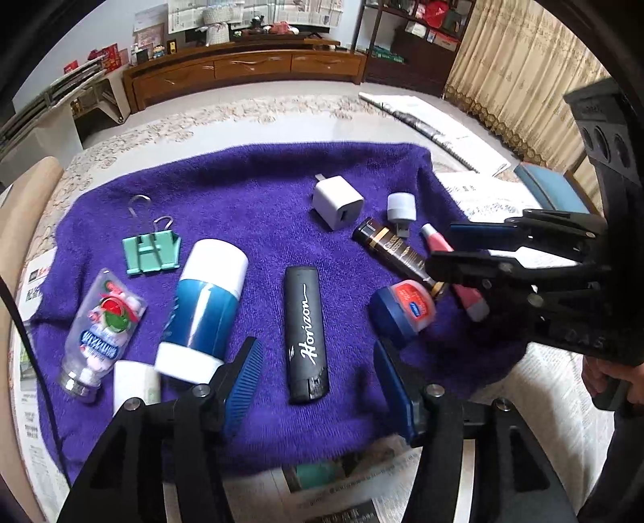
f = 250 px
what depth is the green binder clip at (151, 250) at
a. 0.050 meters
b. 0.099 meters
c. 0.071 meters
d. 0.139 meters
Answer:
d. 0.139 meters
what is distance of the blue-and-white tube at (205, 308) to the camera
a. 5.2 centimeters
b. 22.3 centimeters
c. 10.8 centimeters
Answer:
c. 10.8 centimeters
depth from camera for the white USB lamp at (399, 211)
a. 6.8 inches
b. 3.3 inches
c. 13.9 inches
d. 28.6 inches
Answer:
a. 6.8 inches
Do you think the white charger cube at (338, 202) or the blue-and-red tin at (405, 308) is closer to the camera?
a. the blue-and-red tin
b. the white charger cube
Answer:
a. the blue-and-red tin
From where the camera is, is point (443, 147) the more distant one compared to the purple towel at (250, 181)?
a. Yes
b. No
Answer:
a. Yes
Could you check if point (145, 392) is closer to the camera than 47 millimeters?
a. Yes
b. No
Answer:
b. No
